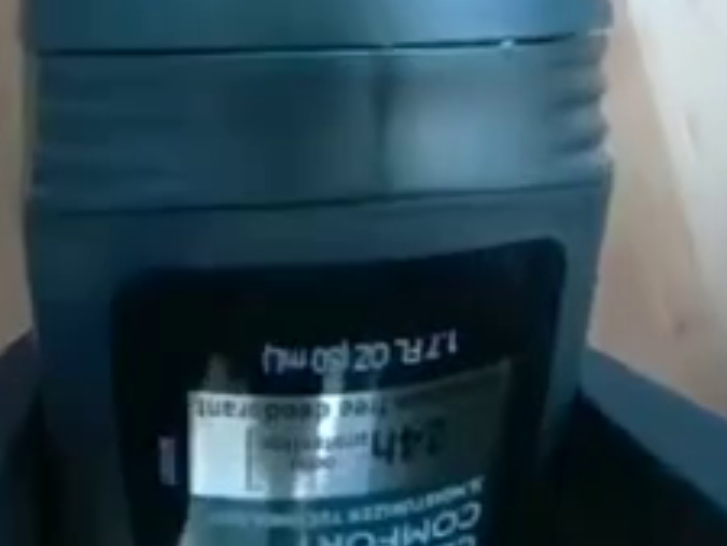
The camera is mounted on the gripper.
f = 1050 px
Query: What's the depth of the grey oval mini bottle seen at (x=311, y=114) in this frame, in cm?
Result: Approximately 6.9cm.
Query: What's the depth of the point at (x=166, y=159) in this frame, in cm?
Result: Approximately 6.9cm.
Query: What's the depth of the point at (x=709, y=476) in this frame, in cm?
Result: Approximately 7.7cm.
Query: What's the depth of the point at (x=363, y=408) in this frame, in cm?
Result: Approximately 7.5cm.
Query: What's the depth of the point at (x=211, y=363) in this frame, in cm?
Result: Approximately 7.2cm.
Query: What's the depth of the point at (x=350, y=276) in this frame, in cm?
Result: Approximately 7.2cm.
